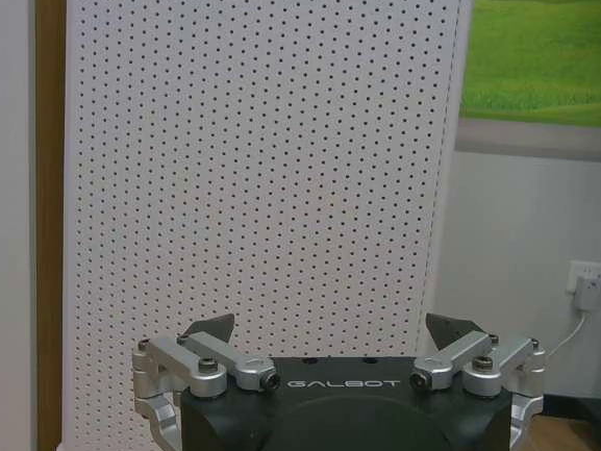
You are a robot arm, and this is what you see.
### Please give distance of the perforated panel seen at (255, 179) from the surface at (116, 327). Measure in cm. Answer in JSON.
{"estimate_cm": 30.1}

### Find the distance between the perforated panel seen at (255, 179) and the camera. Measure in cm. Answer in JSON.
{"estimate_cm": 55.9}

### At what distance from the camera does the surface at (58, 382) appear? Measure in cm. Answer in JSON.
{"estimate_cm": 71.3}

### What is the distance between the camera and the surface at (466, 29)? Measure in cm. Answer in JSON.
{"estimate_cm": 52.3}

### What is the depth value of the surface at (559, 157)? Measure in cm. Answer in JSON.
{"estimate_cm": 100.3}

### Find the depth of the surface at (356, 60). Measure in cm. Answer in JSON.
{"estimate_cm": 52.7}

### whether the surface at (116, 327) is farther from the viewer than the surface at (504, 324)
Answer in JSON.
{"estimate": false}

